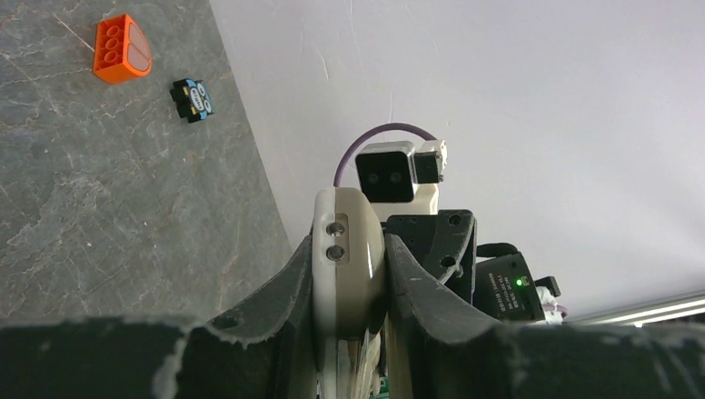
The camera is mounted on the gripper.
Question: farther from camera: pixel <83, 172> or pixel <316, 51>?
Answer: pixel <316, 51>

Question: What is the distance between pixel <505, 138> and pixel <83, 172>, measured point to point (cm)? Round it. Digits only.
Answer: 69

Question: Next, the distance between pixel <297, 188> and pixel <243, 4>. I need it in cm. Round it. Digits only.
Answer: 36

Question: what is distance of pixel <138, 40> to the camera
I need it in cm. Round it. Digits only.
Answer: 38

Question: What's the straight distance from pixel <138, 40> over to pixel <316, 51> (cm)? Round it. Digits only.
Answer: 40

